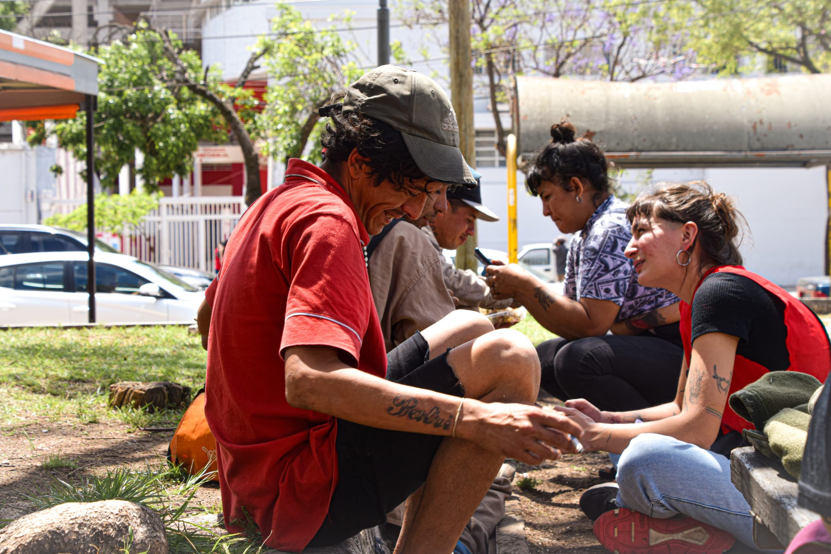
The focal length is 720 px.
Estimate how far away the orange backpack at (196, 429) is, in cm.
288.9
